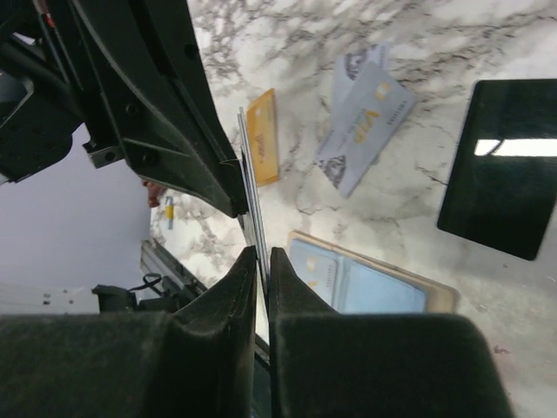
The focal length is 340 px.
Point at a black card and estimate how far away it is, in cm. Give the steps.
Position in the image: (501, 189)
Edges: (487, 244), (532, 80)
Size in pixels = √((532 - 487)² + (244 - 80)²) = 170 px
Real size ≈ 8.4 cm
Depth = focal length × real size / size in pixels = 340 × 8.4 / 170 = 16.8 cm
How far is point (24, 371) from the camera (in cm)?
3.1
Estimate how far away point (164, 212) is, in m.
0.651
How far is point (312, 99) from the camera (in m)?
0.299
